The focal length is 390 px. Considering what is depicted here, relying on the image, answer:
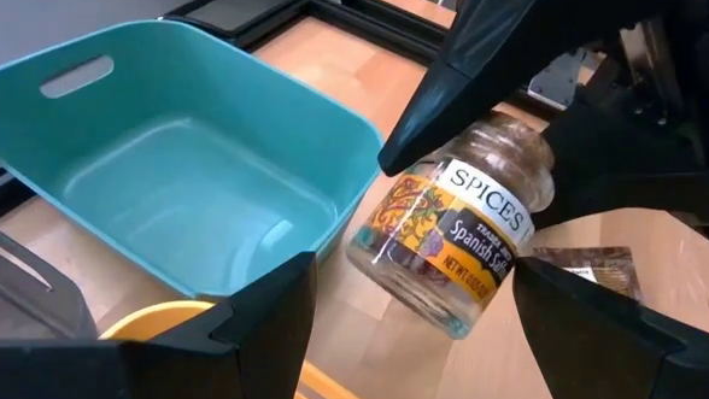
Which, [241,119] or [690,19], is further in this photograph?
[241,119]

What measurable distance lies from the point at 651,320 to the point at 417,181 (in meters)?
0.057

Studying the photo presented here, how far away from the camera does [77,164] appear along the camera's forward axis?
0.914 ft

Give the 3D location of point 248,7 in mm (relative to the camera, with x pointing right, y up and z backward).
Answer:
(-116, 211, -434)

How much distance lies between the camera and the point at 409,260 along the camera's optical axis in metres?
0.096

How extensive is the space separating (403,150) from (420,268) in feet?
0.101

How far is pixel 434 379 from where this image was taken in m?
0.238

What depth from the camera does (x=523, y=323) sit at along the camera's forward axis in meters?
0.096

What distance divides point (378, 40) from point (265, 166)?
0.245 meters

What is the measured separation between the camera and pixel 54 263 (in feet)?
0.786

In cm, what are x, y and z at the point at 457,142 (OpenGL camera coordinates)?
(2.7, 1.5, -10.2)

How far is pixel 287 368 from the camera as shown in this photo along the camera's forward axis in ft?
0.273

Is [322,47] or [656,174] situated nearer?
[656,174]

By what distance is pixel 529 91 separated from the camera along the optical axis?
42.8 cm

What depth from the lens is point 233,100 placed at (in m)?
0.299

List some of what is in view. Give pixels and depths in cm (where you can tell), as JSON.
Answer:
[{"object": "glass spice jar", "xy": [450, 244]}, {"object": "teal tray", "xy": [162, 164], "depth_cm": 30.0}]

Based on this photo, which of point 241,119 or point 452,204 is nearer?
point 452,204

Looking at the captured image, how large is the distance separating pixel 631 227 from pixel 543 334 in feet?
1.120
